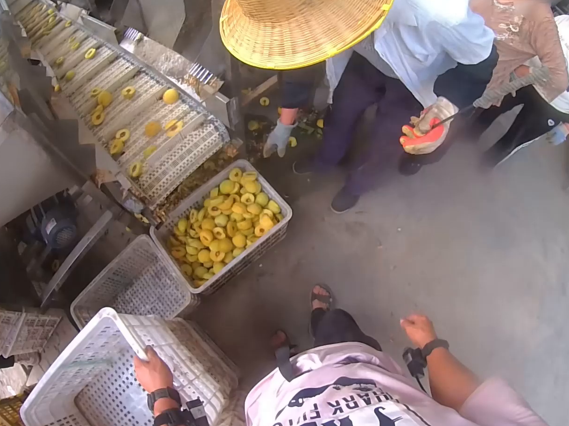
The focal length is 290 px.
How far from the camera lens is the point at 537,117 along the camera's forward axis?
3.593 ft

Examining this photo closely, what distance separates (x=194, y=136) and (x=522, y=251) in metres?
2.13

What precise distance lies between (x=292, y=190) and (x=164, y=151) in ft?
2.54

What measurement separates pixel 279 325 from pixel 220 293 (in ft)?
1.10

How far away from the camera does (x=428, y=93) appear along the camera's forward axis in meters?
0.69

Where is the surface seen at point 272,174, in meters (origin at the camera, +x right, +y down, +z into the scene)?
(-0.065, -0.213, 1.570)

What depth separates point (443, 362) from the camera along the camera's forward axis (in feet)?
1.37

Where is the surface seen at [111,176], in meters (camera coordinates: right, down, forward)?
(-0.587, -0.137, 0.840)

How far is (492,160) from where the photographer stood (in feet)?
4.94

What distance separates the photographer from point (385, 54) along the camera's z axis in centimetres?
57.1

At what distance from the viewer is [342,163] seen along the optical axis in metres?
1.54

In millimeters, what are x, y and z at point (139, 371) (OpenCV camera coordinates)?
(-289, 298, 444)

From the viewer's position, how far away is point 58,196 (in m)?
0.88

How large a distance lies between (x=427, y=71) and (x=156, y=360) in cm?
91.9

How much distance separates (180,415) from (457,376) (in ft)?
1.60

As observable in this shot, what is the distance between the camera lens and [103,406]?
2.106 ft

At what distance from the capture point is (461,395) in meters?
0.32
